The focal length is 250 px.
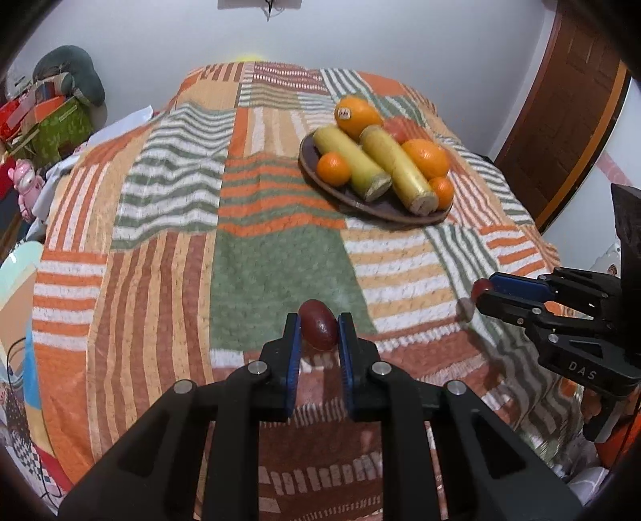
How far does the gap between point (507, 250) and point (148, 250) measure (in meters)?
0.399

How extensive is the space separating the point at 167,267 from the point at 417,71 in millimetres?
1700

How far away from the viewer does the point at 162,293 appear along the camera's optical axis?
0.146m

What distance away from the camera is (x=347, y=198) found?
22.0 centimetres

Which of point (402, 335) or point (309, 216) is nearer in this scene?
point (402, 335)

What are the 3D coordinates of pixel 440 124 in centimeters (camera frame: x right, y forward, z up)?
(30.5, 51.0, 34.4)

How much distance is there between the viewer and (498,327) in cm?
17.5

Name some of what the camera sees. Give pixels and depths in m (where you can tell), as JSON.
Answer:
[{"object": "wooden door", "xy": [561, 120]}, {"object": "small dark red oval fruit", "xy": [318, 326], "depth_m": 0.119}, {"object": "striped patchwork cloth", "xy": [261, 256], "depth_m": 0.187}]

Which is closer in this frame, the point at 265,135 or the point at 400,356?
the point at 400,356

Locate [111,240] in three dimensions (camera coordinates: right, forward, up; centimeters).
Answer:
(-20.2, 17.3, 1.8)

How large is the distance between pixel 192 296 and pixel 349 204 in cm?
15.3

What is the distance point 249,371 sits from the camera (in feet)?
0.248

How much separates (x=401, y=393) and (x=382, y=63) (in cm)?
160.3

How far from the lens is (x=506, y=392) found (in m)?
0.129

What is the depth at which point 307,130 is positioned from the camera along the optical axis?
33.9 centimetres

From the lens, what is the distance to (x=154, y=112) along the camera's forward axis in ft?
1.850

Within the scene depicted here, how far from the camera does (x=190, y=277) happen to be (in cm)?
15.1

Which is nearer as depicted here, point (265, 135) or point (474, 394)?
point (474, 394)
